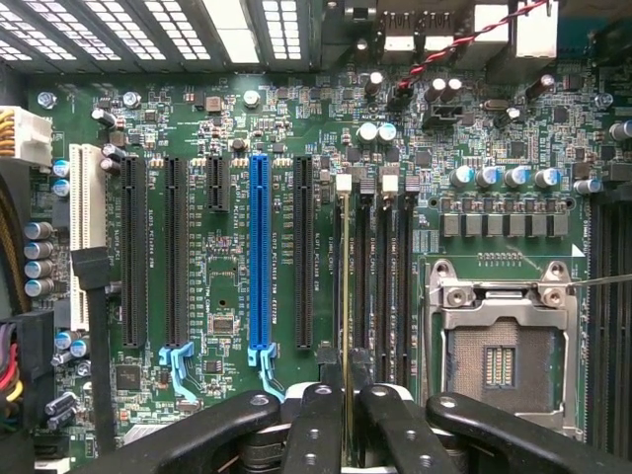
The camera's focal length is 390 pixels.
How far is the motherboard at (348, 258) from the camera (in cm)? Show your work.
True size: about 26.8 cm
Opposite edges: (50, 271), (589, 248)
Size in the image = sqrt((589 - 50)^2 + (271 - 248)^2) = 539 px
Distance from the camera = focal length * true size / size in the image = 390 * 26.8 / 539 = 19.4 cm
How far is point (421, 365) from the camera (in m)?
0.19
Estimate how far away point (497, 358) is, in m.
0.19
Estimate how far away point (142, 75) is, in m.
0.19
